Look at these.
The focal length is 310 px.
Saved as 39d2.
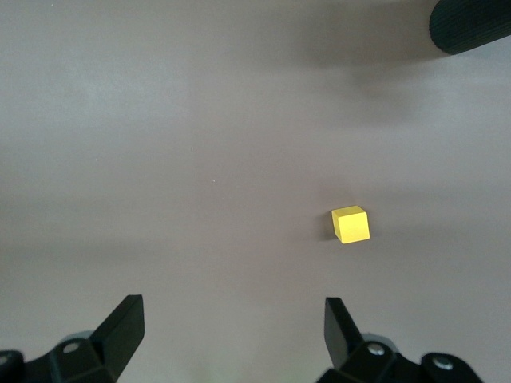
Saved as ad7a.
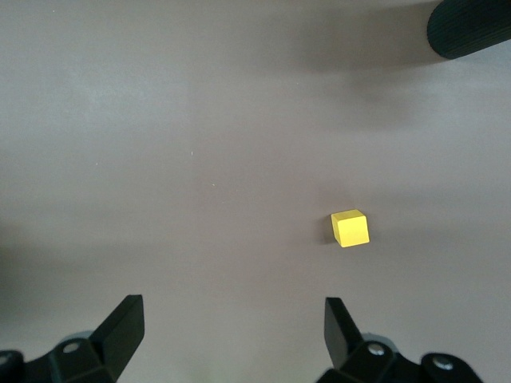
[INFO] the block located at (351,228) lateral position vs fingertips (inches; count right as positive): 6.9
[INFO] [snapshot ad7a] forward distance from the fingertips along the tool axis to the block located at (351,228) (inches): 14.2
